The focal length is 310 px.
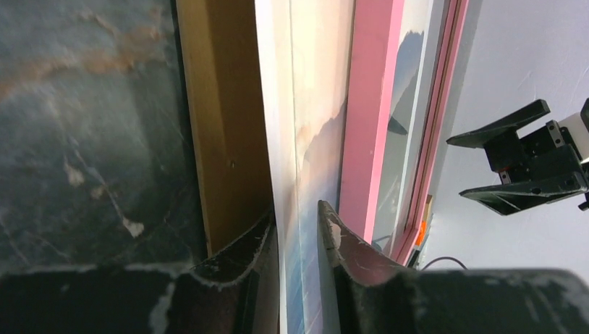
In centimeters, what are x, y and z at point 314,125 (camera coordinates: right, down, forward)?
(1.0, -2.1, 16.2)

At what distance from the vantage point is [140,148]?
0.299 feet

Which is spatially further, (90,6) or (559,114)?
(559,114)

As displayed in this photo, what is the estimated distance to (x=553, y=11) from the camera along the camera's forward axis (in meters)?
0.68

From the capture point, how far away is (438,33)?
37.8 cm

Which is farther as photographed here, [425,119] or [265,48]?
[425,119]

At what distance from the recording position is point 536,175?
39.4 cm

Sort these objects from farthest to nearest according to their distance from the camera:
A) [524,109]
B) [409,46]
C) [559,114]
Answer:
[559,114]
[524,109]
[409,46]

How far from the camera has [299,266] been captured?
0.573 feet

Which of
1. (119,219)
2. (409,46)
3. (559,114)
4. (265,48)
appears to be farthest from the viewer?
(559,114)

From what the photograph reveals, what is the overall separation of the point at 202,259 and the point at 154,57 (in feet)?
0.25

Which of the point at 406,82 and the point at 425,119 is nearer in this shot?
the point at 406,82

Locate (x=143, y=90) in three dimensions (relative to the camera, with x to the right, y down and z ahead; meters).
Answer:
(-0.042, -0.021, 0.088)

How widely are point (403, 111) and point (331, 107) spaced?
0.17 m

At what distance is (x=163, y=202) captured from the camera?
0.336 ft

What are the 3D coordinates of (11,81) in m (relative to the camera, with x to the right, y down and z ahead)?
(-0.057, -0.017, 0.064)

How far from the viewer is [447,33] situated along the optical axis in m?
0.42

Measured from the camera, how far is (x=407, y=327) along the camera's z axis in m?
0.03

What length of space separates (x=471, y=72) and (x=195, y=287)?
916 mm

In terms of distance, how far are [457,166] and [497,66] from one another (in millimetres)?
273

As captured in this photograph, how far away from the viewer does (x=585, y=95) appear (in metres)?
0.68

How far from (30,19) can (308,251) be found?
6.18 inches

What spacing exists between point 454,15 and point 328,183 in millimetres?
371
